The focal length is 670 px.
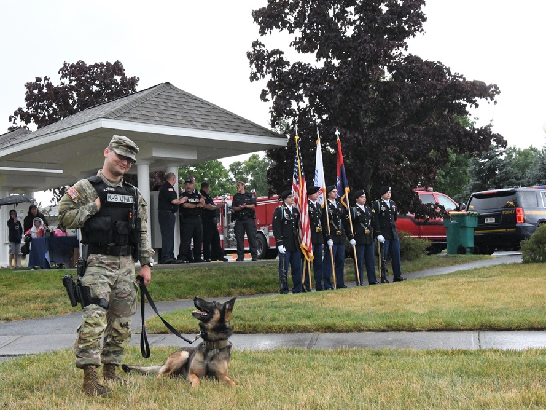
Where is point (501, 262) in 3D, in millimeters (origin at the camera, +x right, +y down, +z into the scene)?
(5640, 1425, 16659)

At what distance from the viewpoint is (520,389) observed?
4795 millimetres

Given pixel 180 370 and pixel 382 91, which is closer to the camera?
pixel 180 370

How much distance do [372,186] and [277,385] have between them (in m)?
12.6

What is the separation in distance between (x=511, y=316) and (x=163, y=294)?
7.25 metres

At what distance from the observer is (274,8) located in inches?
680

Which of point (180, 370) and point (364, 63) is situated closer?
point (180, 370)

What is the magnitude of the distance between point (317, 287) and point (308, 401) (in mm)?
8938

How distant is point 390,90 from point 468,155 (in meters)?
2.89

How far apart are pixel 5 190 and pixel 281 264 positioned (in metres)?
13.9

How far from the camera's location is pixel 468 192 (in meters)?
44.9

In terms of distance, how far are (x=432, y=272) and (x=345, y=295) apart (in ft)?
17.6

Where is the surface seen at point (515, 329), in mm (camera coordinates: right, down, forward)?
(2765, 1414, 7693)

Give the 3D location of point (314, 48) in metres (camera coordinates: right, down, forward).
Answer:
(1.07, -4.03, 17.33)

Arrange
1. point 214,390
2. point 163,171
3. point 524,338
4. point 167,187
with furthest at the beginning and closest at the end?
point 163,171, point 167,187, point 524,338, point 214,390

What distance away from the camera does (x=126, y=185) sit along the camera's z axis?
19.2 feet

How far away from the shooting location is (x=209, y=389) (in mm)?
5213

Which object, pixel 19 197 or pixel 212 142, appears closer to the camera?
pixel 212 142

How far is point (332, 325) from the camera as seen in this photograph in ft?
27.5

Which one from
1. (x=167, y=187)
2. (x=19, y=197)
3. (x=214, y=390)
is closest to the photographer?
(x=214, y=390)

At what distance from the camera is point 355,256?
14381mm

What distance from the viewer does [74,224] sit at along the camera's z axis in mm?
5389

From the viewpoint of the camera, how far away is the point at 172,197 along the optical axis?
15.8m
